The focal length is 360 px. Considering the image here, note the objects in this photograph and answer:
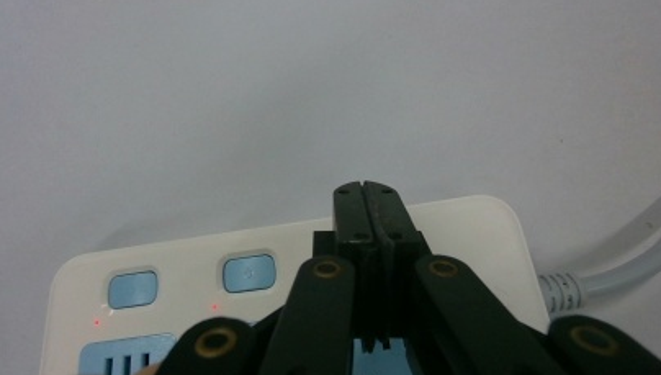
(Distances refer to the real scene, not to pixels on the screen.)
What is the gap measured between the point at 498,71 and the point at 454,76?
0.069 ft

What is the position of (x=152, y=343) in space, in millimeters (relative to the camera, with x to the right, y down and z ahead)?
(-59, 52, 118)

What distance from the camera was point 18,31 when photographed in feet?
0.700

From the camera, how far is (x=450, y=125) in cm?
16.3

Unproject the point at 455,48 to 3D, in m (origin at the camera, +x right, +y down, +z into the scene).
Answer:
(0.062, -0.069, 0.176)

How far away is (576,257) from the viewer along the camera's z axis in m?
0.139

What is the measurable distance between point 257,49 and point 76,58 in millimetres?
107

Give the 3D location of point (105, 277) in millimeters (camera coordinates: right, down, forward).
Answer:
(-81, 32, 128)

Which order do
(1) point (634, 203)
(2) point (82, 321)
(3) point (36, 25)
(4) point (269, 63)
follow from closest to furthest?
(2) point (82, 321) < (1) point (634, 203) < (4) point (269, 63) < (3) point (36, 25)

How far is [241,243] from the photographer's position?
126 millimetres

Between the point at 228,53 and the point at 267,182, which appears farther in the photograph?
the point at 228,53

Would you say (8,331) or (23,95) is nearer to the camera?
(8,331)

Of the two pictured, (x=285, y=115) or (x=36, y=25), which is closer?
(x=285, y=115)

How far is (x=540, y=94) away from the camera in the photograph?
0.163 metres

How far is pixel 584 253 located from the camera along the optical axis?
140 mm

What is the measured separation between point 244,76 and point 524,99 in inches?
5.42

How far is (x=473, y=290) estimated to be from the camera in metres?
0.065

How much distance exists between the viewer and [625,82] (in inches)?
6.31

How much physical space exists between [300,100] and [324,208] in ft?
0.187

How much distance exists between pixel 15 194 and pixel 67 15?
11.2 cm

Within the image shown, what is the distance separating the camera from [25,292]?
16.1 centimetres

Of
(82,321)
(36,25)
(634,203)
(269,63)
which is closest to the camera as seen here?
(82,321)

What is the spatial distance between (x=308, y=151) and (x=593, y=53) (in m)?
0.144
